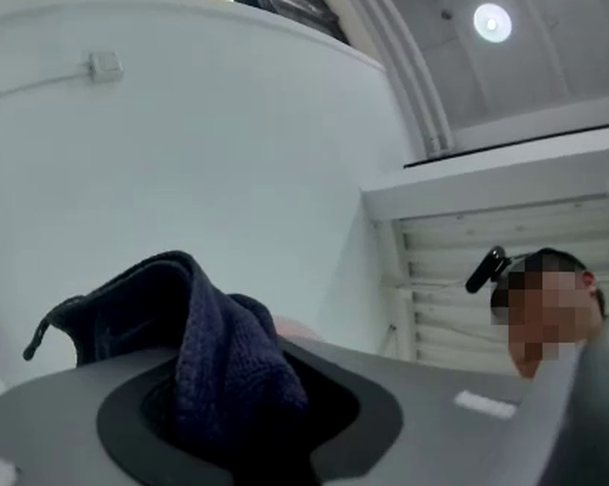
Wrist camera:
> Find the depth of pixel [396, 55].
Maybe 2451 millimeters.
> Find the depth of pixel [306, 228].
Maybe 964 millimeters.
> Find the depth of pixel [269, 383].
Maybe 76 millimeters.
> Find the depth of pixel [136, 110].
Maybe 436 millimeters.
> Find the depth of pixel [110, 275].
Maybe 399 millimeters.
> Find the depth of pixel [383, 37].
Maybe 2385 millimeters.
